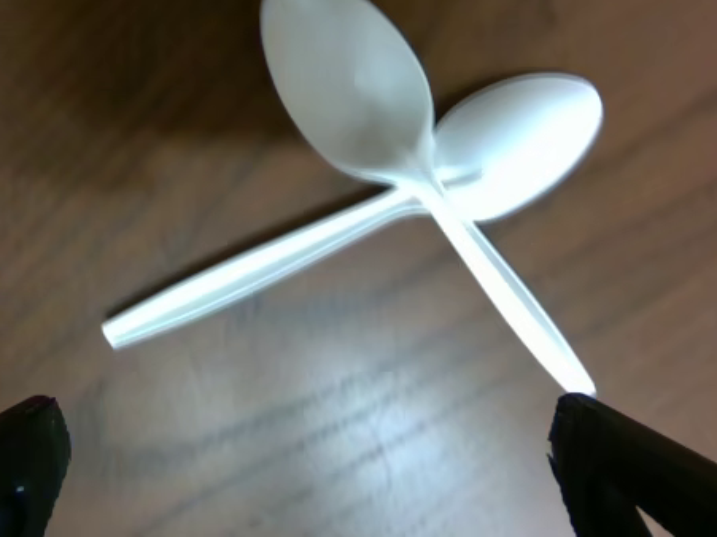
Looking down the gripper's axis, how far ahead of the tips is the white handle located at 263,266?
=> 74mm.
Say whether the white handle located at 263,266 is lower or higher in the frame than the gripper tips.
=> Higher.
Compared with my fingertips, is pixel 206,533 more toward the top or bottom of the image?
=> Bottom.
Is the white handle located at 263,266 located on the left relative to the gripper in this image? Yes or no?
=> Yes.
